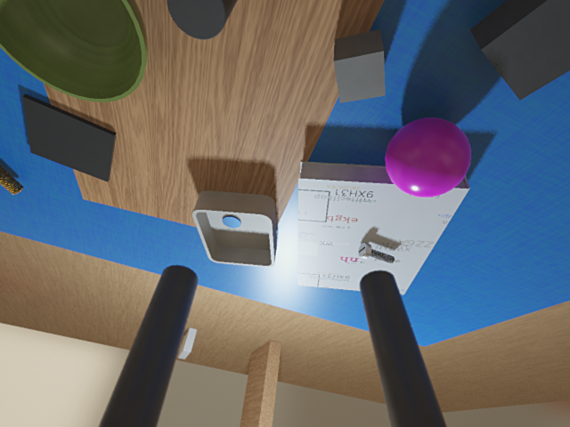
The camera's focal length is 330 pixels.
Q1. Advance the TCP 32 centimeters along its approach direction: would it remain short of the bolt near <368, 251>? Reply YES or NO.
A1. NO

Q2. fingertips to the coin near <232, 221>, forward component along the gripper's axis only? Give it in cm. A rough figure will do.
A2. 28

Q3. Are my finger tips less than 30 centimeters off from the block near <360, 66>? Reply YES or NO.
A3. YES

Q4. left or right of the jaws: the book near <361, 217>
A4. right

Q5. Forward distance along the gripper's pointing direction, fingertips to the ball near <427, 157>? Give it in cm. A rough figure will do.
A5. 16

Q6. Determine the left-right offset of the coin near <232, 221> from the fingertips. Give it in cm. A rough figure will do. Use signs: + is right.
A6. -7

